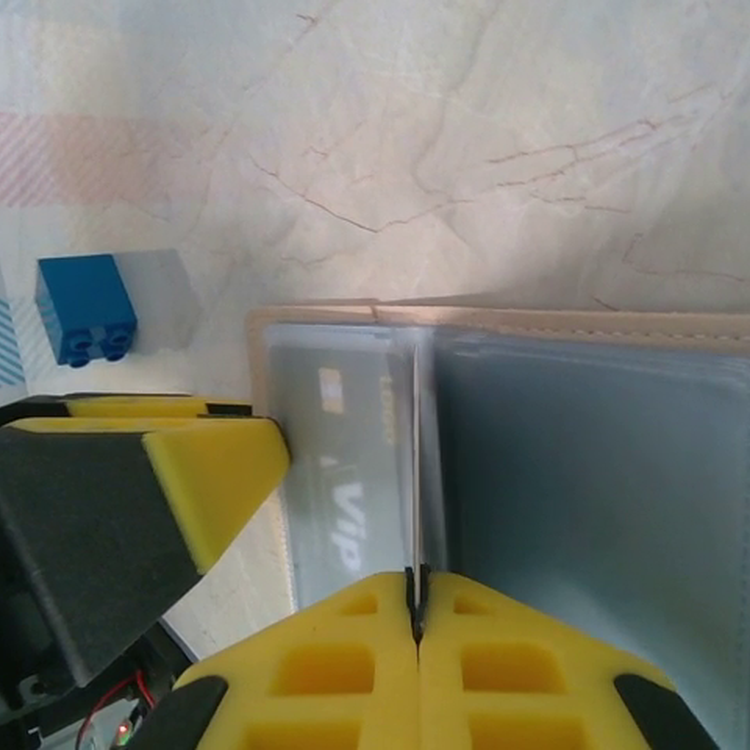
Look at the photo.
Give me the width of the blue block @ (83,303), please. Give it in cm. Around 3.7 cm across.
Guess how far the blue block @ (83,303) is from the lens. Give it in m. It's 0.271 m away.
